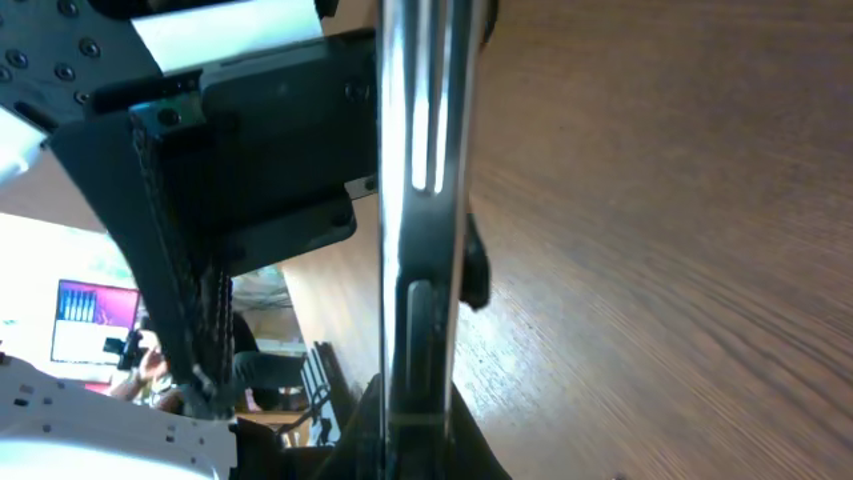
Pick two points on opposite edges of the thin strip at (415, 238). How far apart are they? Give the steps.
Real size ≈ 1.1 cm
Edges: (381, 236), (465, 241)
Size in the image = √((465 - 381)² + (241 - 236)²) = 84 px
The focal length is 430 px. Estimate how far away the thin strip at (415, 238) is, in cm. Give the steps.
Depth = focal length × real size / size in the image = 430 × 1.1 / 84 = 5.6 cm
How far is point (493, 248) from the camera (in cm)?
38.5
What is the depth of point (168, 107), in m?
0.121
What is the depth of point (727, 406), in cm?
21.8
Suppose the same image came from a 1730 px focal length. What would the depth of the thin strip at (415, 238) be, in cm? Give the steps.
Depth = focal length × real size / size in the image = 1730 × 1.1 / 84 = 22.7 cm
